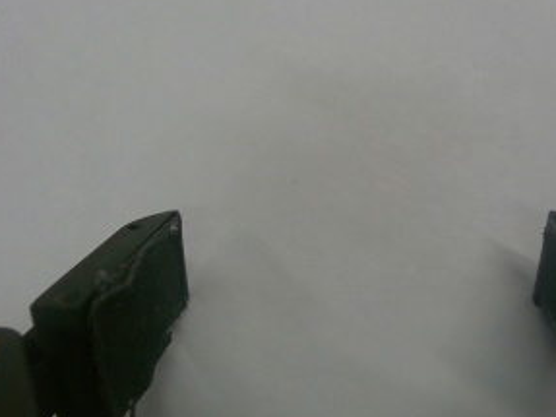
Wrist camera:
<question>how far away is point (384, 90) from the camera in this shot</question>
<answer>approx. 14.4 centimeters</answer>
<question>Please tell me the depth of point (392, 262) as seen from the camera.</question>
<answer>approx. 12.1 centimeters</answer>
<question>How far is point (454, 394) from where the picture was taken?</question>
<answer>approx. 10.5 centimeters</answer>
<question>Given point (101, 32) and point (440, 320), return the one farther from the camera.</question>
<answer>point (101, 32)</answer>
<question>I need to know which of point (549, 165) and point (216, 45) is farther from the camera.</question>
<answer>point (216, 45)</answer>
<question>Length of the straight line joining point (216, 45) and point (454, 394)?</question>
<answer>approx. 13.8 centimeters</answer>
